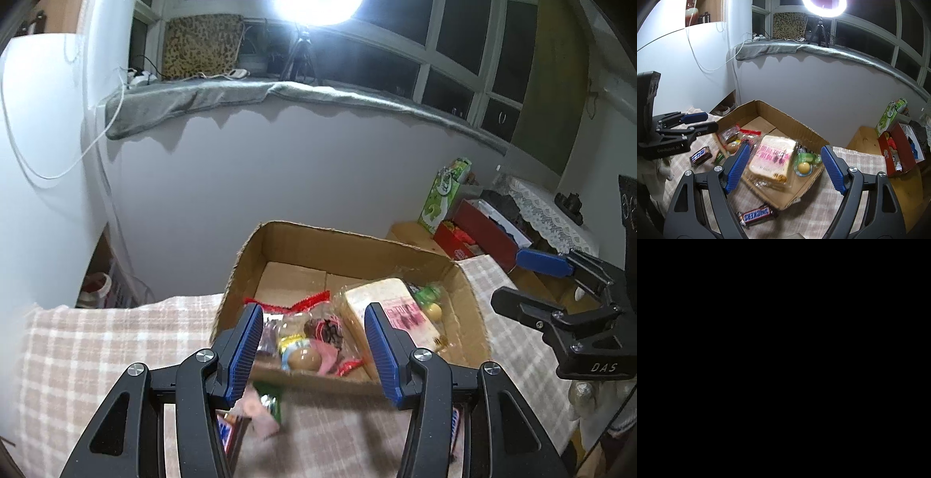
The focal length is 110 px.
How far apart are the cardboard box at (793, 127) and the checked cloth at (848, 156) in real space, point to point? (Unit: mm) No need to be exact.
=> 173 millimeters.
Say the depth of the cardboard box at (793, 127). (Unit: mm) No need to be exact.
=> 282 millimeters.
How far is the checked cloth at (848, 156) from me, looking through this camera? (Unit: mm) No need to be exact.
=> 257 millimeters.
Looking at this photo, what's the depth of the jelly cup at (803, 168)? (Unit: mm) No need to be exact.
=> 219 millimeters.
